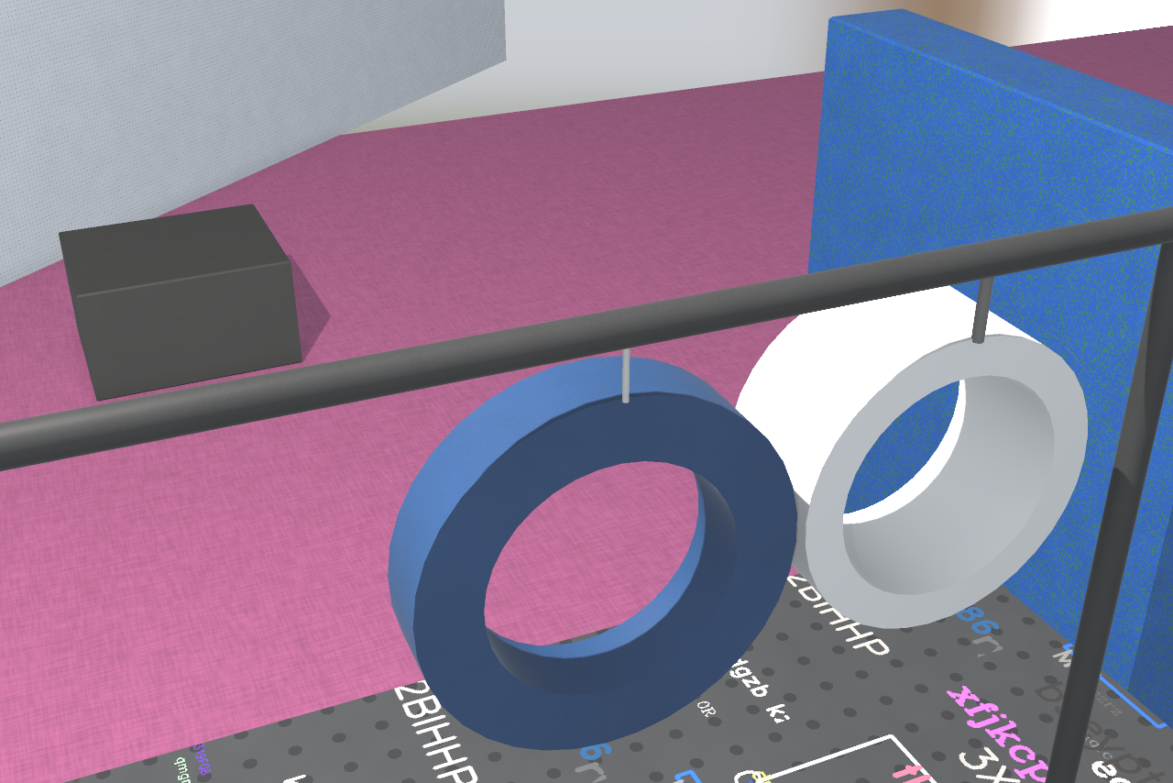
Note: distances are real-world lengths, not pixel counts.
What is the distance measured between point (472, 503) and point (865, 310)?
0.460ft

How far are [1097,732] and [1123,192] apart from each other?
45.78 inches

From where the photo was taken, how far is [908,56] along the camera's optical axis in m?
2.000

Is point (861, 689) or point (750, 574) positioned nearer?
point (750, 574)

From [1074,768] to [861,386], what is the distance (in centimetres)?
20.3

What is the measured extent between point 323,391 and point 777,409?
154 mm

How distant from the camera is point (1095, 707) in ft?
2.204

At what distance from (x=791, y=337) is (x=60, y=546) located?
226.9cm

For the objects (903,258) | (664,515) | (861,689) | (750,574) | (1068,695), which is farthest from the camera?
(664,515)

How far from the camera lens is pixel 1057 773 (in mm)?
498

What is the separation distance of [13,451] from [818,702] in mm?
478

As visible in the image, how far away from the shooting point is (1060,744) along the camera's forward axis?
0.493 m

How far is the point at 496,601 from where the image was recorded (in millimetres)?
2289

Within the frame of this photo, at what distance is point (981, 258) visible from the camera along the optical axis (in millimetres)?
368

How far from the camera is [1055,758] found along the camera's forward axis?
49.7 cm

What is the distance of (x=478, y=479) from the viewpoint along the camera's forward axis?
0.340m

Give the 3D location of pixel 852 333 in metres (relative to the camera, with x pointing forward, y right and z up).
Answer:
(0.402, 0.079, 0.017)

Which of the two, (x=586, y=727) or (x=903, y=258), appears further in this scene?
(x=586, y=727)

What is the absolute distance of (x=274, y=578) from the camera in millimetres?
2348

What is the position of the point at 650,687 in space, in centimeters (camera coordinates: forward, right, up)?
(39.7, 1.9, -8.6)

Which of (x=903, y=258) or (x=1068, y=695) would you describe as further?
(x=1068, y=695)

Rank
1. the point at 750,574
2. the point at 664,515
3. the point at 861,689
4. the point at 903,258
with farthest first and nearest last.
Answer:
1. the point at 664,515
2. the point at 861,689
3. the point at 750,574
4. the point at 903,258

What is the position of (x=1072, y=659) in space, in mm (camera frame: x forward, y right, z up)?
(478, 171, -94)
